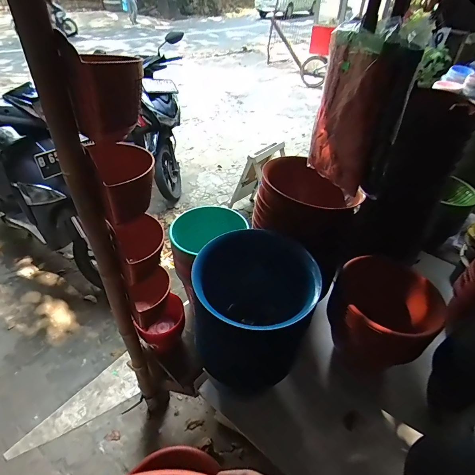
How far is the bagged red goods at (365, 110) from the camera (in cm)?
61.2
